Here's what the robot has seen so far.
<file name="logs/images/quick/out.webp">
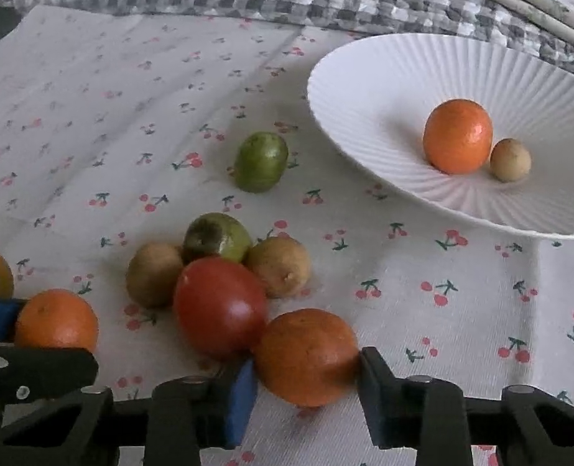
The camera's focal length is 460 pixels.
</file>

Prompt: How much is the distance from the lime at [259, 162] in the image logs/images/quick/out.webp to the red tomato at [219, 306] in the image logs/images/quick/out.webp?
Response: Roughly 97 mm.

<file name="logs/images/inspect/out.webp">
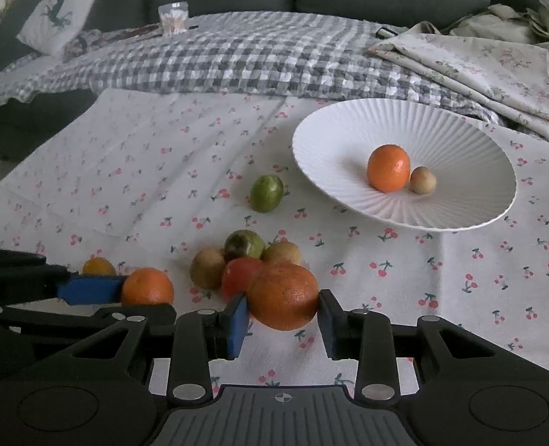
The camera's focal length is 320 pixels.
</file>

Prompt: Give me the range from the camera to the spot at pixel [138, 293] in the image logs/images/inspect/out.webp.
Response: 180 mm from the camera.

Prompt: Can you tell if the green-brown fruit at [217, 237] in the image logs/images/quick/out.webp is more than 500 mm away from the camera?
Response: nope

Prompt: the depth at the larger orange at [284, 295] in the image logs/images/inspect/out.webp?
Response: About 128 mm from the camera.

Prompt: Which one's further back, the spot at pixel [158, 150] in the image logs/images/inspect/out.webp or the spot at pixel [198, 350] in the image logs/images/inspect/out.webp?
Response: The spot at pixel [158, 150] in the image logs/images/inspect/out.webp is further.

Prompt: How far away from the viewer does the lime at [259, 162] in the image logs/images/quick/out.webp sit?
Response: 236 mm from the camera.

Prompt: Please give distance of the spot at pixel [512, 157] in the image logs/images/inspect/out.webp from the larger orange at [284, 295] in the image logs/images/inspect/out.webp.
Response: 347 mm or so.

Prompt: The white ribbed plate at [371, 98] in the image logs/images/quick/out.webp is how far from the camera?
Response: Close to 281 mm.

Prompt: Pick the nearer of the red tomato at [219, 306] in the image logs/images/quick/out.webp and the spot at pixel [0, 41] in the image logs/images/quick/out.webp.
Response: The red tomato at [219, 306] in the image logs/images/quick/out.webp is nearer the lens.

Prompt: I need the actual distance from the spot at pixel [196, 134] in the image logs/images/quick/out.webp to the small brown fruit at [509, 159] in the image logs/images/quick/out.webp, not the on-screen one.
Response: 190 mm

